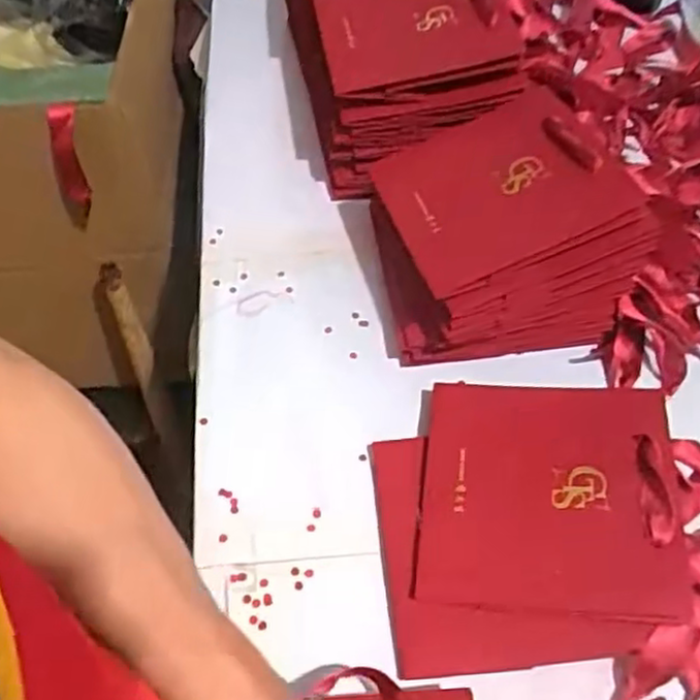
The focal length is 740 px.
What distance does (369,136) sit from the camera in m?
0.562

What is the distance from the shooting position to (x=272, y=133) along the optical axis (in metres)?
0.664

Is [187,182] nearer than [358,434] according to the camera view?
No

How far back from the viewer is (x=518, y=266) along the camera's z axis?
0.446m

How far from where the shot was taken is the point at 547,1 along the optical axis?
742 mm

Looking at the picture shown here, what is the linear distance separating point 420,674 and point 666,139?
1.601 feet

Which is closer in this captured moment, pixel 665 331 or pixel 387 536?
pixel 387 536

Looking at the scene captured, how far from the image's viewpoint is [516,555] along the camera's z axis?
0.406 m

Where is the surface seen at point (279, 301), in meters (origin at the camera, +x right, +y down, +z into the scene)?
(-0.051, -0.035, 0.539)

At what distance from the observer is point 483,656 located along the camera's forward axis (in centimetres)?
38.9

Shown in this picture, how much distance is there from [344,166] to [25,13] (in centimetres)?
93.0

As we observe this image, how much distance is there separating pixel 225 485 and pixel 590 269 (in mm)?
263

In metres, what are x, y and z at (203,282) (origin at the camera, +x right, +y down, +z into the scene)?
(-0.109, -0.051, 0.556)

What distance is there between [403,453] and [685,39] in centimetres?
50.9

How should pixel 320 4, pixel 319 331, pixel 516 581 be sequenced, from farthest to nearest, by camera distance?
pixel 320 4
pixel 319 331
pixel 516 581

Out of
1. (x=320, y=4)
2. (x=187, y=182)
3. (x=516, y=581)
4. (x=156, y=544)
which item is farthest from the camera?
(x=187, y=182)

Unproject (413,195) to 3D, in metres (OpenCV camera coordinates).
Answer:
(0.043, -0.105, 0.507)

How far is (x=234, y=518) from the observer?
17.35 inches

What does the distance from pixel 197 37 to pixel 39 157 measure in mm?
252

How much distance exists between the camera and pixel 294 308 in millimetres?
538

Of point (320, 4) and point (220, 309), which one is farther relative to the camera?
point (320, 4)

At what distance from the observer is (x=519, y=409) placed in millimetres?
453

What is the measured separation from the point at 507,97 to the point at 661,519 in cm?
31.3
